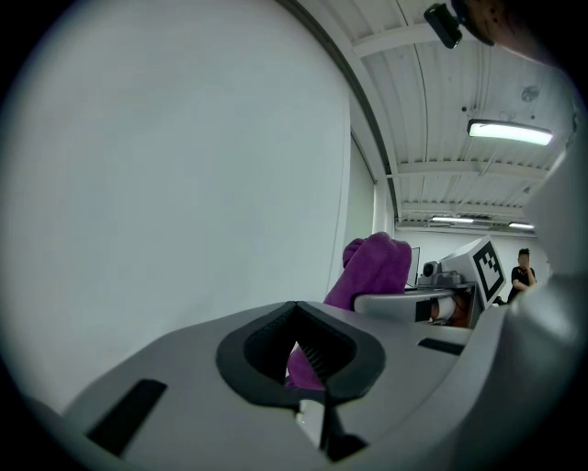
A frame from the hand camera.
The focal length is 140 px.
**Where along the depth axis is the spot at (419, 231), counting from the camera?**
373.4 cm.

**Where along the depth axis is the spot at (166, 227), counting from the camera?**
17.3 cm.

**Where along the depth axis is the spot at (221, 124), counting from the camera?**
21.8 cm.

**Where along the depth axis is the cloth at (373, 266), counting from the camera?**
12.5 cm.

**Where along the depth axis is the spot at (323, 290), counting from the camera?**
54.5 cm.

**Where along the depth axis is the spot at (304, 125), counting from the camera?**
40.1 cm.

